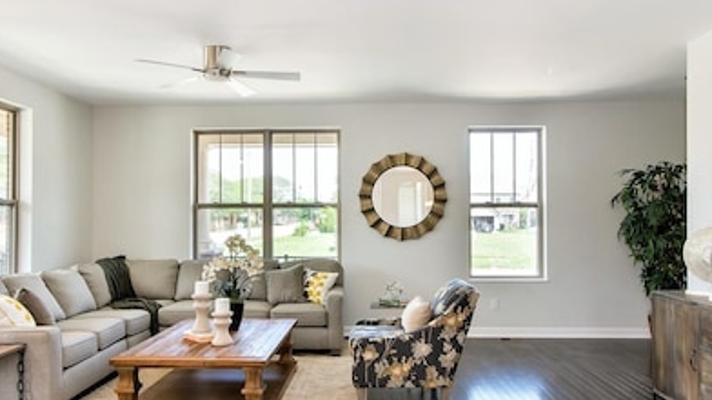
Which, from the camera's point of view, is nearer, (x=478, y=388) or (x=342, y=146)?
(x=478, y=388)

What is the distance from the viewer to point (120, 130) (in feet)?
21.1

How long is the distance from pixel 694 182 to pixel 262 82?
12.5 ft

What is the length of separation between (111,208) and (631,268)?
609cm

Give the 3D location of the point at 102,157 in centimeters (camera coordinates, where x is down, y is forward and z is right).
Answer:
(-49, 641, -302)

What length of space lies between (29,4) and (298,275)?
132 inches

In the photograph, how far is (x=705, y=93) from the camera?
4.10 meters

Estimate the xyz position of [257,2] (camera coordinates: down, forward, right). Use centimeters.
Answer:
(-120, 345, -62)

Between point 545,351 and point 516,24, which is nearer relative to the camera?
point 516,24

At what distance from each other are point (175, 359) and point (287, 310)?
210cm

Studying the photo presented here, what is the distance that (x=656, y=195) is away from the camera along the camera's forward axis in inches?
233

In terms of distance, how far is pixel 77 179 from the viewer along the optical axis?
6052 mm

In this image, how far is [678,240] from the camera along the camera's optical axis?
5497 mm

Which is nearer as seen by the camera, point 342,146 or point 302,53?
point 302,53

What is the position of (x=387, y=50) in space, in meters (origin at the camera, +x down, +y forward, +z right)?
(-1.16, 4.40, 0.24)

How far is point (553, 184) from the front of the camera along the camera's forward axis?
6363 mm

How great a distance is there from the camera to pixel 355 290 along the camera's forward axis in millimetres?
6264

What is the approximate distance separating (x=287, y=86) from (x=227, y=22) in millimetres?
1759

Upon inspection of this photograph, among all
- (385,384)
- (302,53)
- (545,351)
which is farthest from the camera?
(545,351)

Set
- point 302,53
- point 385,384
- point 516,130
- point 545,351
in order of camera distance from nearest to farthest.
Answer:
point 385,384 → point 302,53 → point 545,351 → point 516,130

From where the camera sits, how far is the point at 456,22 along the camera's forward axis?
3831 mm

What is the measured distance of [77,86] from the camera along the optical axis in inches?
216

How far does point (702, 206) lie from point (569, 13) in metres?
1.77
